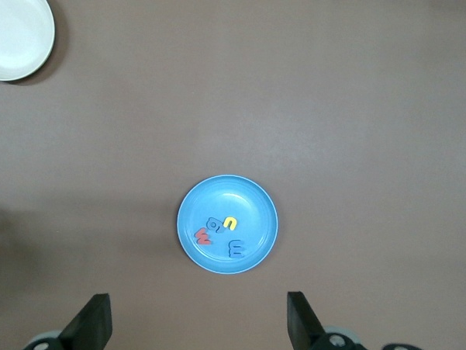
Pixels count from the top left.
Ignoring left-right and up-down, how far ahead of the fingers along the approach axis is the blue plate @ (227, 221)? About 0.439m.
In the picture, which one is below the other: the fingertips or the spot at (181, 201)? The fingertips.
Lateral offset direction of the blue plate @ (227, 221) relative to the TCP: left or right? Right.
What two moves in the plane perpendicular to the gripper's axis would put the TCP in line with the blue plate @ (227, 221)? 0.031m to the right, 0.060m down.
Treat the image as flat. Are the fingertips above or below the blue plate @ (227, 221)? Below.
